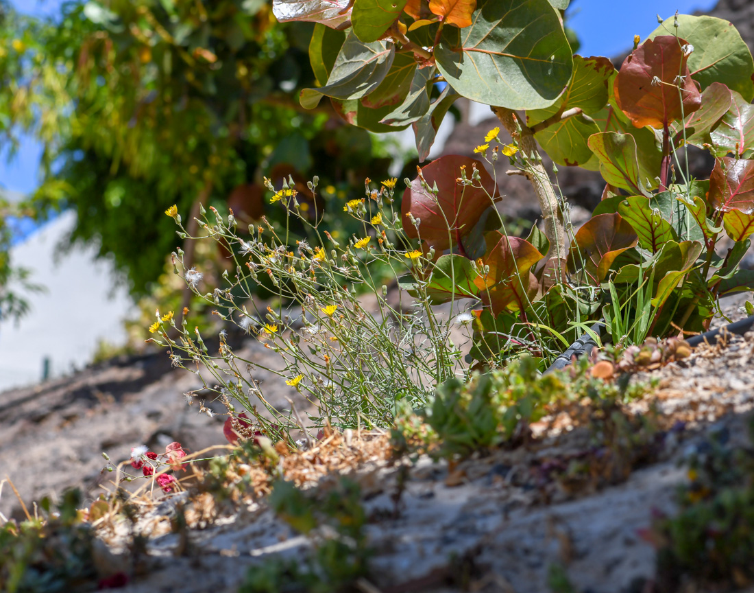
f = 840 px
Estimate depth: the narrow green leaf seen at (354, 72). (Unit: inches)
~48 inches
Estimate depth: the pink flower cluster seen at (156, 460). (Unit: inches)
~46 inches
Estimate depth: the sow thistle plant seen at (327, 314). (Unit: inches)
~46 inches
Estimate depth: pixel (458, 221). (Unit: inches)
~51 inches
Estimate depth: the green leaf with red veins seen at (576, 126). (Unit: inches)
~55 inches
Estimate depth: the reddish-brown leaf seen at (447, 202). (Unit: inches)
~51 inches
